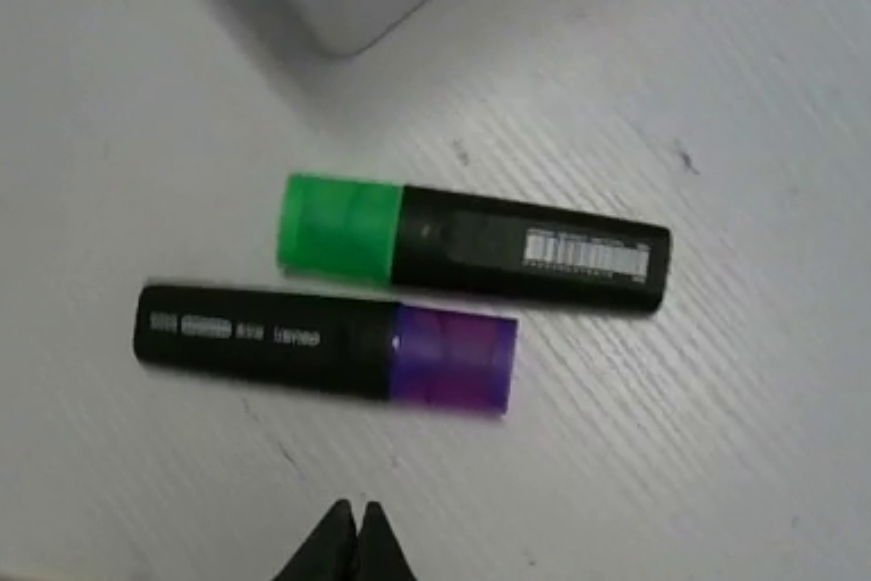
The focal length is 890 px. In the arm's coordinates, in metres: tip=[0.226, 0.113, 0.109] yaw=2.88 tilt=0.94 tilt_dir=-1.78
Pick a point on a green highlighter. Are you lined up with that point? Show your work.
Green highlighter: at (472, 243)
Where the gripper would land, going straight down: (394, 502)
Error right in the picture ~ 0.022 m
Error up in the picture ~ 0.069 m
Picture right, in the arm's axes = (cos(yaw), sin(yaw)) = (cos(2.88), sin(2.88)) = (-0.966, 0.259)
Picture up, in the arm's axes = (-sin(yaw), cos(yaw)) = (-0.259, -0.966)
Move = error right * picture right + error up * picture up = 0.022 * (-0.966, 0.259) + 0.069 * (-0.259, -0.966) = (-0.039, -0.061) m
Goal = tip + move = (0.226, 0.113) + (-0.039, -0.061) = (0.187, 0.052) m
Distance to move = sqrt((-0.039)**2 + (-0.061)**2) = 0.072 m
Lined up (within 0.02 m)? 0.072 >= 0.02, so no
